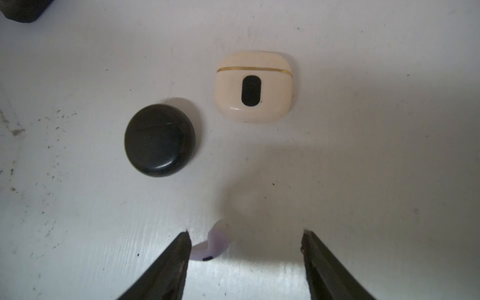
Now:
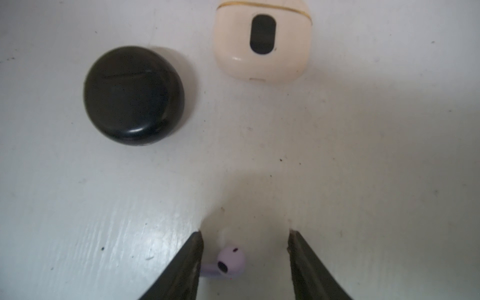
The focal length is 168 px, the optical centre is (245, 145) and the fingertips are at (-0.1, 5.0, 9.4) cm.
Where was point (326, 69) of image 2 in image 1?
[309, 105]
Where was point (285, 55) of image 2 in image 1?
[270, 105]
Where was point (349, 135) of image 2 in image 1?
[332, 161]
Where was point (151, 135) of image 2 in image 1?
[171, 169]
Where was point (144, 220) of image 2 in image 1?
[168, 233]
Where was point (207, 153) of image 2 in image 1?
[214, 180]
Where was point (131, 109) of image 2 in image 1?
[156, 152]
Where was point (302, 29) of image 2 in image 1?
[283, 83]
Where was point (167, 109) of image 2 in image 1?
[182, 150]
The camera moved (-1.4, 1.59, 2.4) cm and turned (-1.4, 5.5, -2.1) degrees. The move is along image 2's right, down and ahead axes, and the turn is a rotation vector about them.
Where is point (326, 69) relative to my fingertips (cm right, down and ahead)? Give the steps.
Match in image 1: (309, 105)
Lens distortion: small
Without the rotation = (309, 105) rotated by (1.4, -5.5, 2.1) degrees = (293, 104)
Parallax in y = 104 - 69 = 35 px
Pixels from centre = 104 - 145 = -41 px
Depth = (focal length · move down - pixels from centre · move ahead) / parallax = (168 · 1.59 - (-41) · 2.4) / 35 = (267.12 - (-98.4)) / 35 = 365.52 / 35 = 10.4 cm
Right of the camera ≈ 4.9 cm
Down from the camera ≈ -4.4 cm
Offset = (right, down, depth) - fingertips = (4.9, -4.4, 10.4) - (-0.1, 5.0, 9.4) = (5.0, -9.4, 1.0) cm
Between the fingers? no
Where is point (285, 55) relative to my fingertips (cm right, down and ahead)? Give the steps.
Match in image 1: (270, 105)
Lens distortion: small
Without the rotation = (270, 105) rotated by (1.4, -5.5, 2.1) degrees = (255, 102)
Parallax in y = 102 - 55 = 47 px
Pixels from centre = 102 - 145 = -43 px
Depth = (focal length · move down - pixels from centre · move ahead) / parallax = (168 · 1.59 - (-43) · 2.4) / 47 = (267.12 - (-103.2)) / 47 = 370.32 / 47 = 7.9 cm
Right of the camera ≈ 1.9 cm
Down from the camera ≈ -3.9 cm
Offset = (right, down, depth) - fingertips = (1.9, -3.9, 7.9) - (-0.1, 5.0, 9.4) = (2.0, -8.9, -1.5) cm
Between the fingers? no
